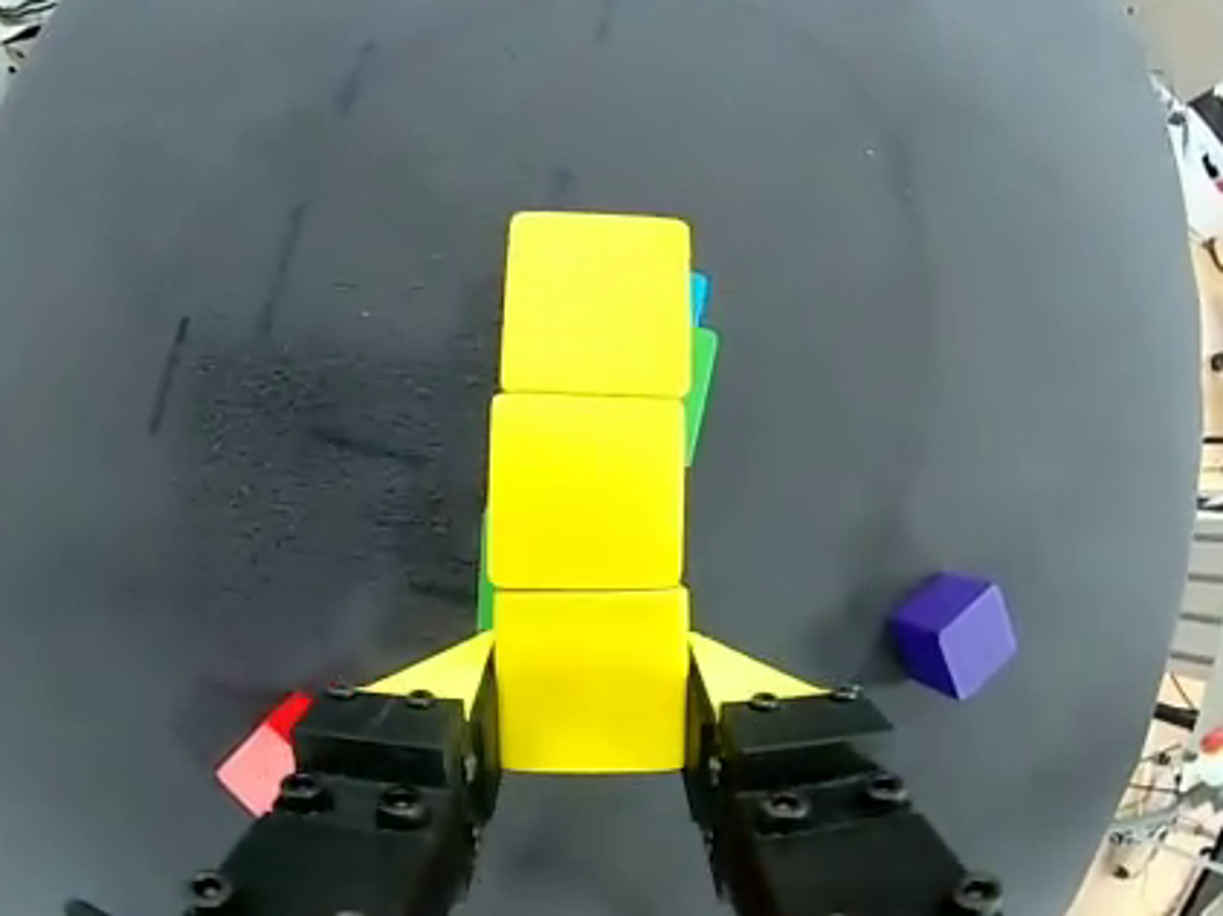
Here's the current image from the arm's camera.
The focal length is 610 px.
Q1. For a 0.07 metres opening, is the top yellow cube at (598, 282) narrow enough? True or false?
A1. true

